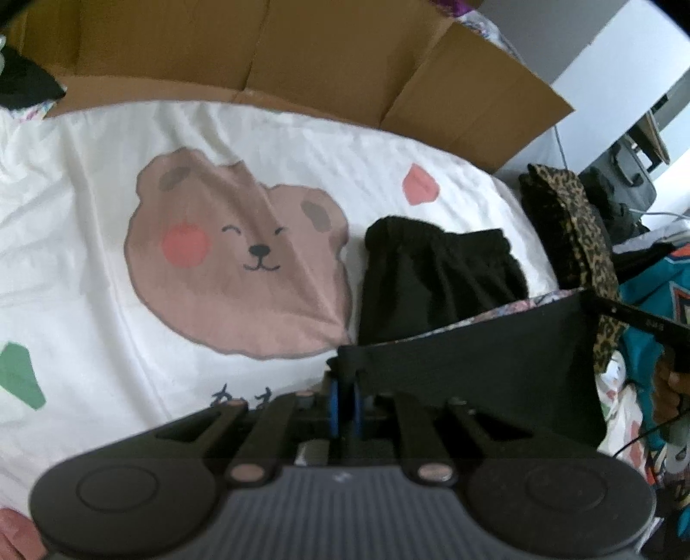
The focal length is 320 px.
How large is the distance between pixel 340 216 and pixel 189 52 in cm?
33.5

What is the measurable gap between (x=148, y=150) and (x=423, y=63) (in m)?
0.337

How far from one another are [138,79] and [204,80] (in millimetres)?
109

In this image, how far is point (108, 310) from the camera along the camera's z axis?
16.3 cm

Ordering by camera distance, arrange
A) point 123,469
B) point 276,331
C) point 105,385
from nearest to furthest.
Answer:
point 123,469 < point 105,385 < point 276,331

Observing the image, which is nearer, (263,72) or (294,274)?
(294,274)

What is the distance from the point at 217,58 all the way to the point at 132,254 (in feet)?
1.040

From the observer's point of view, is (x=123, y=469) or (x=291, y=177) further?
(x=291, y=177)

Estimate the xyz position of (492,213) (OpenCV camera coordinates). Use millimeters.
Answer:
(206, -113, 400)

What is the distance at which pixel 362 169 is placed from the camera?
33.7 centimetres

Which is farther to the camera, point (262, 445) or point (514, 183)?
point (514, 183)

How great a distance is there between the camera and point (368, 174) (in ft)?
1.101

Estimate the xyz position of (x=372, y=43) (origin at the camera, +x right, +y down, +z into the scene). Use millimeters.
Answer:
(33, -322, 306)

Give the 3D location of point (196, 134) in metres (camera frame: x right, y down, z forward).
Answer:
(-0.150, -0.159, 0.258)

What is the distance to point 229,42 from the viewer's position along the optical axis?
0.292m

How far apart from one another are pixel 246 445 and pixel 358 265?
215 millimetres

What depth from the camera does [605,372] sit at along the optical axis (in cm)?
34.5

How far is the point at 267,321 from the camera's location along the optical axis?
0.210 m

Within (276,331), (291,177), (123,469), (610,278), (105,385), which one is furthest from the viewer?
(610,278)

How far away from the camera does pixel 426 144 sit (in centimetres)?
44.6

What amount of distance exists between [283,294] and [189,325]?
0.234 feet

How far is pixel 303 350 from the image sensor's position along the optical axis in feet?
0.697

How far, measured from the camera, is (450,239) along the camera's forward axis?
26.8 centimetres
